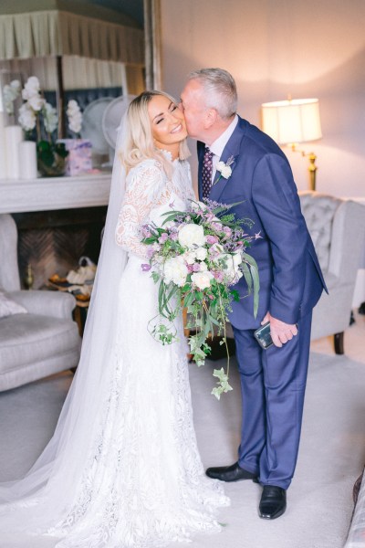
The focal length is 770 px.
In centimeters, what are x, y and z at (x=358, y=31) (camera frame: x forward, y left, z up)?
(711, -162, 224)

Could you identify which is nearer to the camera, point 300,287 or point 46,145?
point 300,287

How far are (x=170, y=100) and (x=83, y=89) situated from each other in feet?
11.1

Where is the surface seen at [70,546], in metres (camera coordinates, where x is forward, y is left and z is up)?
(3.20, 0.47, -1.13)

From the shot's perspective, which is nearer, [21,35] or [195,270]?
[195,270]

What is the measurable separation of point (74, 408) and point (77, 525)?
54cm

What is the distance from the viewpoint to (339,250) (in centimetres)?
567

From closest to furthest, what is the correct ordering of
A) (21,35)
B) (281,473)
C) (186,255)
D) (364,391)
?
(186,255) < (281,473) < (364,391) < (21,35)

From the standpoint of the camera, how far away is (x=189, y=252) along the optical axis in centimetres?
291

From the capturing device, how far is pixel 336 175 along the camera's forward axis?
7367 mm

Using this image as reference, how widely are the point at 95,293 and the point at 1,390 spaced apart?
1.67 metres

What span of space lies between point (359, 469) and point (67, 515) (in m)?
1.49

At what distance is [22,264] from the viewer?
664cm

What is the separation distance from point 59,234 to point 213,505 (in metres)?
3.77

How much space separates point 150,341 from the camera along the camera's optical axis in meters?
3.41

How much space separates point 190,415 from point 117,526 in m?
0.61

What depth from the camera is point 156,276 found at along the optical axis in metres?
3.07

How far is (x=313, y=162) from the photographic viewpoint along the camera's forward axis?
7070 millimetres

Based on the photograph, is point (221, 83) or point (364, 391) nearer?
point (221, 83)

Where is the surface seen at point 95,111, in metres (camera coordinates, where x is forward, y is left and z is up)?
(6.57, 0.74, 1.38)

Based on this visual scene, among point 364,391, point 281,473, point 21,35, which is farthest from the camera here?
point 21,35

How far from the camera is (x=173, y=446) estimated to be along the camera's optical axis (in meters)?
3.46

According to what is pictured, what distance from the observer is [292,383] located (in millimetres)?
3490
